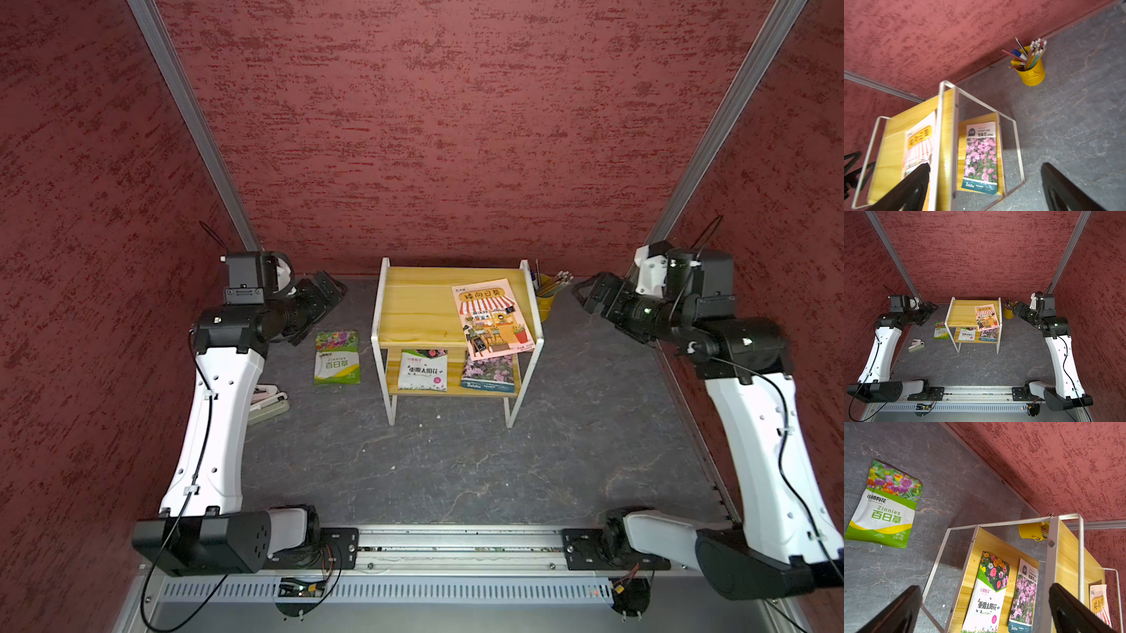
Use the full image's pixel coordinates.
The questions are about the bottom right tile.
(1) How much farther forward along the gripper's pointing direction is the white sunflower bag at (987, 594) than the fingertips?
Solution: 12.7 centimetres
